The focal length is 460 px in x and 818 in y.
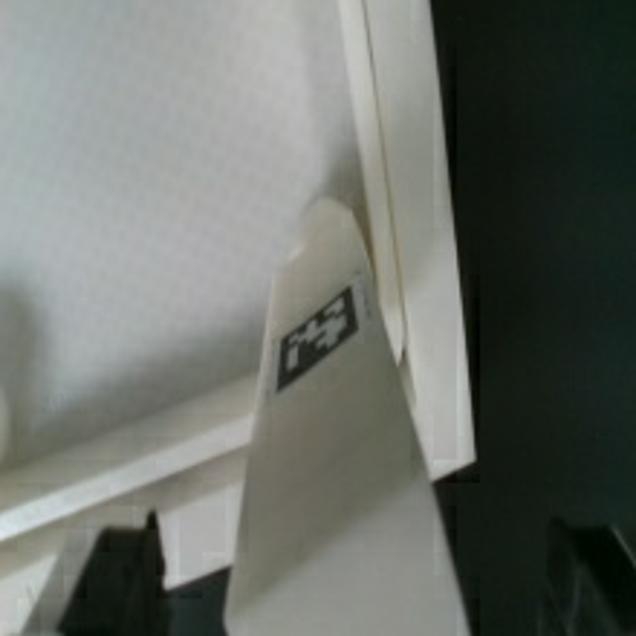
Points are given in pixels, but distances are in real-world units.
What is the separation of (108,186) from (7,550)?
0.099 m

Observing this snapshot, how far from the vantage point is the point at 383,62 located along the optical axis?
15.5 cm

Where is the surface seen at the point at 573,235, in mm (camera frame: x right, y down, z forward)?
(108, -20, 193)

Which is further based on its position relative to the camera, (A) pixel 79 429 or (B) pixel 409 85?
(A) pixel 79 429

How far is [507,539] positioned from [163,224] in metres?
0.179

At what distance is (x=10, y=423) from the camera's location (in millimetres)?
206

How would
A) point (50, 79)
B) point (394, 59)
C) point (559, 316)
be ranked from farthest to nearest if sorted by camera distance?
point (559, 316), point (50, 79), point (394, 59)

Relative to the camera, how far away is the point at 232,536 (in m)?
0.188

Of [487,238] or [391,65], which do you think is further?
[487,238]

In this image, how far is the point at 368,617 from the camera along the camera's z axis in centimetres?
6.4

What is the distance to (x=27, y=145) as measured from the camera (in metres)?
0.184

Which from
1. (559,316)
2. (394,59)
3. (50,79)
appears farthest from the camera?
(559,316)

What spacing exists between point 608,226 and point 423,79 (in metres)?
0.098

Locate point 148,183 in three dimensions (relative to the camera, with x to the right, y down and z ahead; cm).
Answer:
(-6.9, -3.1, 18.7)

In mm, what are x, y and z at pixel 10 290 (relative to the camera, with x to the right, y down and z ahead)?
(-130, -7, 195)

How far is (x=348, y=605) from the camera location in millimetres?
64

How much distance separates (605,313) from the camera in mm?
200

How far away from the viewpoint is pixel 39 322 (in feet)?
0.650

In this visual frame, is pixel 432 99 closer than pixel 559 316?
Yes

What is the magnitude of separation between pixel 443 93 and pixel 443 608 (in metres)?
0.142

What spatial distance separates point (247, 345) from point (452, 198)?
0.094 m

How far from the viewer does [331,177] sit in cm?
18.7

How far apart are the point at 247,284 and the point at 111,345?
0.062 meters
